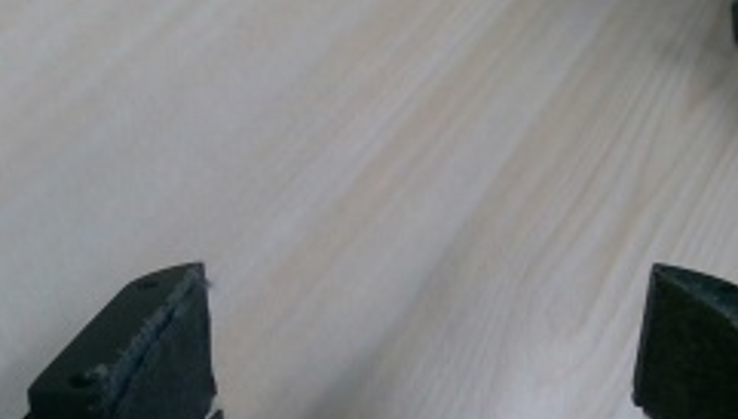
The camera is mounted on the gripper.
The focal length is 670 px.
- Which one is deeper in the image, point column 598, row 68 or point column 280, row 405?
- Point column 598, row 68 is deeper.
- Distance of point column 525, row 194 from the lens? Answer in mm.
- Estimated at 185 mm.
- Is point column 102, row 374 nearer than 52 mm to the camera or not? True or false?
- False.
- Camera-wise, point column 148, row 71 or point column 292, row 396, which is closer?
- I'd say point column 292, row 396.
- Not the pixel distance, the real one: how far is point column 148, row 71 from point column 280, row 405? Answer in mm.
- About 89 mm, straight-line.
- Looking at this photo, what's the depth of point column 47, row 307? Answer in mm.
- 133 mm from the camera.
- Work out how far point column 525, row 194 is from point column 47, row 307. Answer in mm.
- My estimate is 123 mm.
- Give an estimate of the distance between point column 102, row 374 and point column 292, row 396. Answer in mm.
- That's roughly 75 mm.
